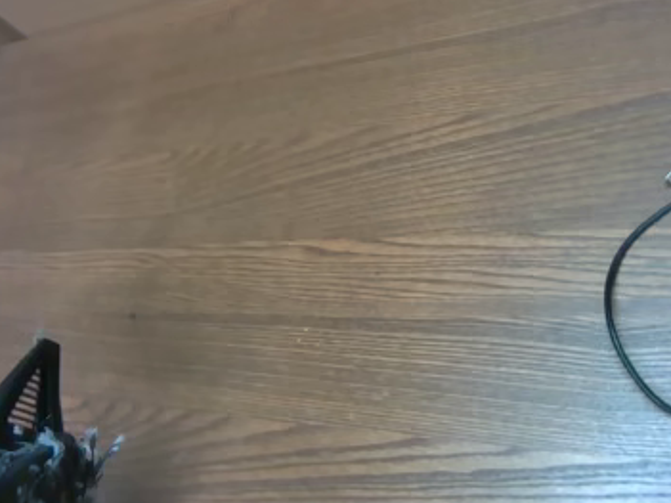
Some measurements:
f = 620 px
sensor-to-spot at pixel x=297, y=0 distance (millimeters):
740
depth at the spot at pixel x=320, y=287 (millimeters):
559
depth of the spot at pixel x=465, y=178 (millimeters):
526
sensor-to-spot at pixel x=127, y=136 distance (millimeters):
797
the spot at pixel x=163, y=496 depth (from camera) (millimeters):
557
